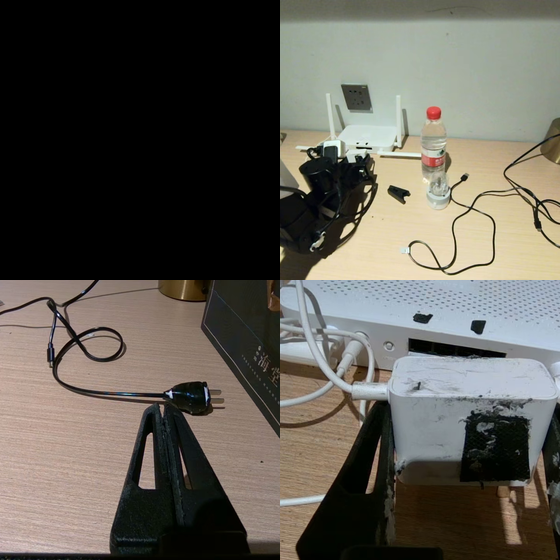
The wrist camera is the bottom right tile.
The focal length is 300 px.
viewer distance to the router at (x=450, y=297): 17.8 cm
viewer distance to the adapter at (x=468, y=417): 10.3 cm
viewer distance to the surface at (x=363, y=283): 18.4 cm
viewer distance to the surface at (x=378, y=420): 11.1 cm
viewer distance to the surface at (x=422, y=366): 11.2 cm
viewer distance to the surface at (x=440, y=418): 10.4 cm
